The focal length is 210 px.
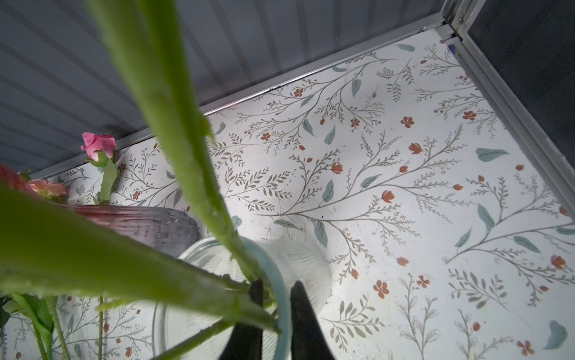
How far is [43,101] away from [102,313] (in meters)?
0.346

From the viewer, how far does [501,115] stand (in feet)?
0.939

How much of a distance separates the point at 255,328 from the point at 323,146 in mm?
275

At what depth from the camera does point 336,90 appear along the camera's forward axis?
343 mm

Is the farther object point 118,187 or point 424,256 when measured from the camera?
point 118,187

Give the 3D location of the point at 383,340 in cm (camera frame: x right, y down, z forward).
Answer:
(10.5, 16.4, 23.8)

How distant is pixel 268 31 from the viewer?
0.324 meters

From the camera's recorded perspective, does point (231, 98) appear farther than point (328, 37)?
Yes

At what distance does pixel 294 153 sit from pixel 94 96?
0.365 meters

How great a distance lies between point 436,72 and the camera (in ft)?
1.032

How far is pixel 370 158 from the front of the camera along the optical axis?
0.299m

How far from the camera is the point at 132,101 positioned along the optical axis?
378 millimetres

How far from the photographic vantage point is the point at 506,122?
0.923 ft

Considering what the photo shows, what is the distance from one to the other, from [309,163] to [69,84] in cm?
40.8

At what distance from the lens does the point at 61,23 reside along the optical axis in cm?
24.8

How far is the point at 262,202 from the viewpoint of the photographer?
31.4 cm

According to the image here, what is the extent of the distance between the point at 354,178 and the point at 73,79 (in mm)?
461

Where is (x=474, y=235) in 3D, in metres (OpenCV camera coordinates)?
(0.213, 0.059, 0.248)

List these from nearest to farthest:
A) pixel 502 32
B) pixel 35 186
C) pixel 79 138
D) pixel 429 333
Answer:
1. pixel 429 333
2. pixel 502 32
3. pixel 35 186
4. pixel 79 138

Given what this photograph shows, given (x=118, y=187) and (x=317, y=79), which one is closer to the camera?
(x=317, y=79)

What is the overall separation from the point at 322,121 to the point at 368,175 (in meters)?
0.105

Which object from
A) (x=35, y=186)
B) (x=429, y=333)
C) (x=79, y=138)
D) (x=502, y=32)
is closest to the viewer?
(x=429, y=333)

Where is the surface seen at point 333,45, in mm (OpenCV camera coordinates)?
(84, -230, 376)
